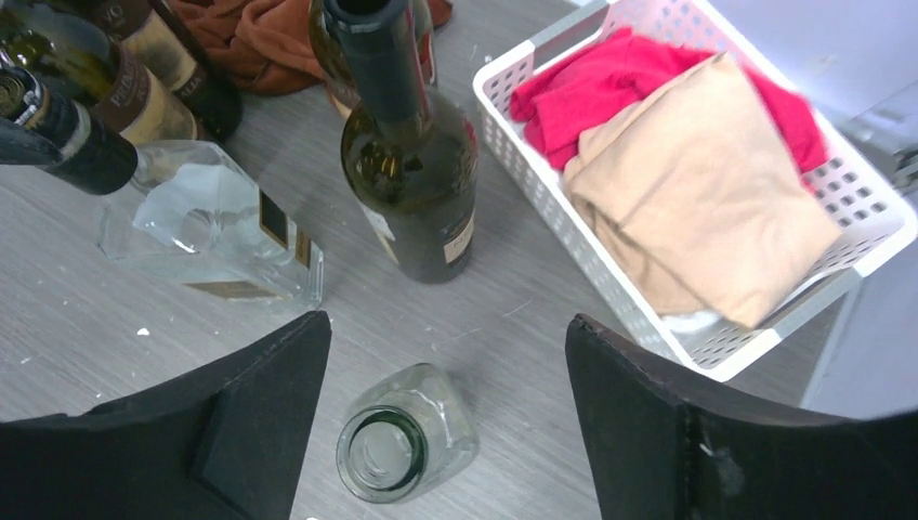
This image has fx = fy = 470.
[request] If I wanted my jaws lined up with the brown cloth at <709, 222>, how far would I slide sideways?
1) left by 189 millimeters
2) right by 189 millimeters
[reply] 2
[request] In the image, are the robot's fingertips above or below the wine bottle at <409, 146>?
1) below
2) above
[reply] 1
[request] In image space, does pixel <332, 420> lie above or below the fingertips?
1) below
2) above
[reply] 1
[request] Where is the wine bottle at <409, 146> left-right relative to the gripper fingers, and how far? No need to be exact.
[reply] Left by 17 millimeters
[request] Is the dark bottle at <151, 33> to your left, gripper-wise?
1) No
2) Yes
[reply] 2
